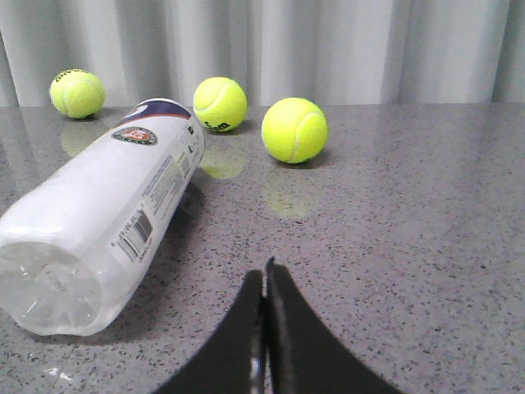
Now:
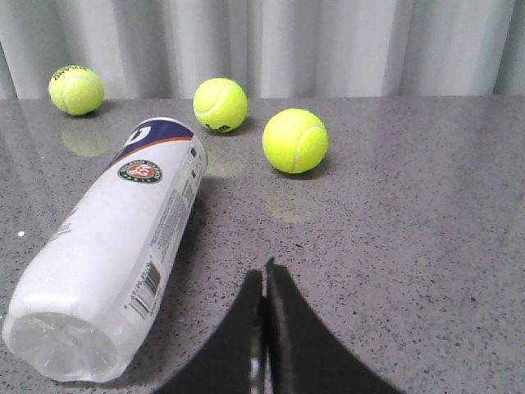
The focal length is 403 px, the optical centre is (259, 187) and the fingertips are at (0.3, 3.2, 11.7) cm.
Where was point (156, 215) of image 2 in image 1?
[150, 171]
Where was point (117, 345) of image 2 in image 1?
[103, 286]
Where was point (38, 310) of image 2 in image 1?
[18, 240]
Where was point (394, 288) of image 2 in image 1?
[400, 257]
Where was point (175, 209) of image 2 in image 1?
[170, 173]
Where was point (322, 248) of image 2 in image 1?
[323, 224]
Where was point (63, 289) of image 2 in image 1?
[46, 220]
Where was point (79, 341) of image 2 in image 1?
[62, 284]
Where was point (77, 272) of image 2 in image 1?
[63, 206]
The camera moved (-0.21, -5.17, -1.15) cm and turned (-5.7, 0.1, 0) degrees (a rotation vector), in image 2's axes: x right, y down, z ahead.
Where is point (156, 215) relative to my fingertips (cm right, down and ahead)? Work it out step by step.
Match in image 1: (150, 171)
Lens distortion: small
With the camera's turn undone = (150, 171) rotated by (5.7, -0.1, 0) degrees = (148, 131)
Disparity in y = 131 - 215 = -84 px
Pixels from centre = 131 - 187 = -56 px
Depth = (focal length · move down - pixels from centre · move ahead) / disparity = (403 · (-5.17) - (-56) · (-1.15)) / (-84) = (-2083.51 - 64.4) / (-84) = -2147.91 / (-84) = 25.6 cm
Right of the camera = (x - centre x) · depth / focal length = (156 - 259) · 25.6 / 403 = -6.5 cm
Down from the camera = (y - centre y) · depth / focal length = (215 - 187) · 25.6 / 403 = 1.8 cm
From the fingertips = (right, down, depth) - fingertips = (-6.5, 1.8, 25.6) - (0.3, 3.2, 11.7) = (-6.8, -1.4, 13.9) cm
Between the fingers? no
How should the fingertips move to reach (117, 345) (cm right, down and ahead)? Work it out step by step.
Match in image 1: (103, 286)
Lens distortion: small
With the camera's turn undone = (103, 286) rotated by (5.7, -0.1, 0) degrees = (105, 244)
Disparity in y = 244 - 345 = -101 px
Pixels from centre = 244 - 187 = 57 px
Depth = (focal length · move down - pixels from centre · move ahead) / disparity = (403 · (-5.17) - 57 · (-1.15)) / (-101) = (-2083.51 - (-65.55)) / (-101) = -2017.96 / (-101) = 20.0 cm
Right of the camera ≈ -6.9 cm
Down from the camera ≈ 7.7 cm
From the fingertips = (right, down, depth) - fingertips = (-6.9, 7.7, 20.0) - (0.3, 3.2, 11.7) = (-7.2, 4.5, 8.3) cm
Between the fingers? no
